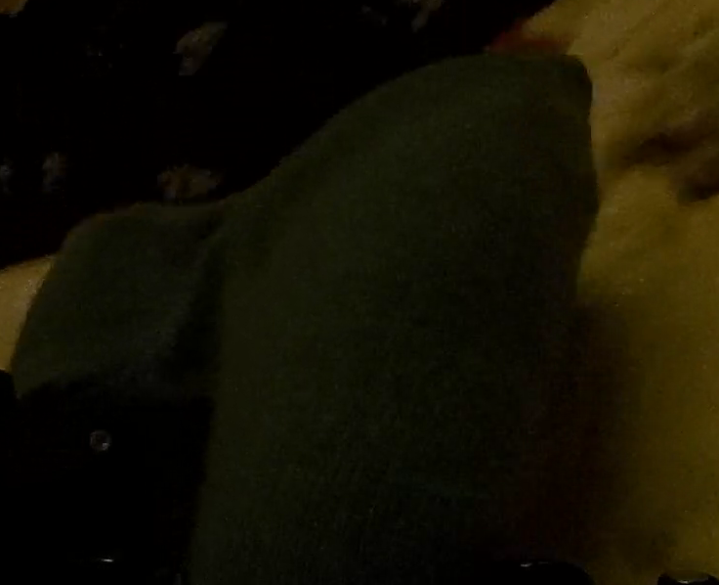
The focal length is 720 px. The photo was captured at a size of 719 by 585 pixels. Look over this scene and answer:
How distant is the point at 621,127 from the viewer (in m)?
0.415

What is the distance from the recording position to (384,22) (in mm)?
545

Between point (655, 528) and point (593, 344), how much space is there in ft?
0.292

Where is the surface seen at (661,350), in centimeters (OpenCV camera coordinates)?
(11.5, 2.1, 26.0)

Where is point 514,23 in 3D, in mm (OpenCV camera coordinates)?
(148, -254, 649)

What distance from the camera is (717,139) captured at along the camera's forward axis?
35.7cm

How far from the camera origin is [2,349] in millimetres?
360

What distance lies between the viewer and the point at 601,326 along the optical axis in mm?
283

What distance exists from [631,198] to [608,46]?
206 millimetres

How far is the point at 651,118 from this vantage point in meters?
0.403

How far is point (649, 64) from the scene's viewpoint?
1.525 ft

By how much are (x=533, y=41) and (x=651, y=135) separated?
229 mm

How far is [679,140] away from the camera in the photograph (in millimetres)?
377

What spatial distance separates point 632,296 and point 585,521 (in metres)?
0.107

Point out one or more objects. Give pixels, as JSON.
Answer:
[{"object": "garment", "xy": [381, 352]}]
